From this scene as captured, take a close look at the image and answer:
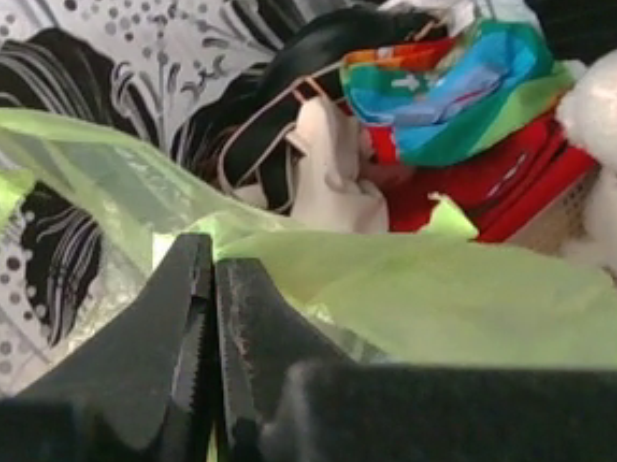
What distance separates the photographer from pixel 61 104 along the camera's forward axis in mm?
869

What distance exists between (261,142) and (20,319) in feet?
1.048

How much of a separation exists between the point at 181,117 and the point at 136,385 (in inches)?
35.56

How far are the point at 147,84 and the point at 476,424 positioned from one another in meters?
0.930

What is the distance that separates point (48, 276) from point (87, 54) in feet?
0.803

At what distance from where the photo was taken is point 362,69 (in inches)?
32.99

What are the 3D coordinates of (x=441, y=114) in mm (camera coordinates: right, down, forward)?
(124, -110, 801)

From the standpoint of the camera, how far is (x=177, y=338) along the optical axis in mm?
94

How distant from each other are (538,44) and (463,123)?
129mm

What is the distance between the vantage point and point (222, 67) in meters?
0.987

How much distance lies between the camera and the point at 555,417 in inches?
1.42

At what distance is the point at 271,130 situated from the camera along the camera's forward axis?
85.6 cm

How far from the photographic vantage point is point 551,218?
29.98 inches

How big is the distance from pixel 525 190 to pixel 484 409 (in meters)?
0.738

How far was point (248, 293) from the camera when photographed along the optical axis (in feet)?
0.359

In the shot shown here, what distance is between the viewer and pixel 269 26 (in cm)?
101.9

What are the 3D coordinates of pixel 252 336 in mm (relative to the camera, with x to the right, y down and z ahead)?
(-6, 12, 95)

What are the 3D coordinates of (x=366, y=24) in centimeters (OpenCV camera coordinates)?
(6.0, -21.7, 87.3)
